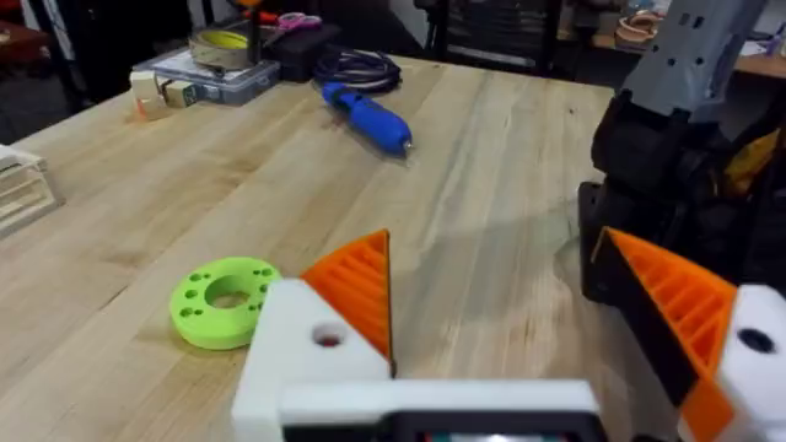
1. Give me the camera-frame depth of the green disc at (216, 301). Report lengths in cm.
37.3 centimetres
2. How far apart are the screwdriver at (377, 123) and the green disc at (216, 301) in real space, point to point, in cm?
31.6 centimetres
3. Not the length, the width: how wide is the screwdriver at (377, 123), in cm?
4.5 centimetres
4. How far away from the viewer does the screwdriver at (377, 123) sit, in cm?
58.5 centimetres
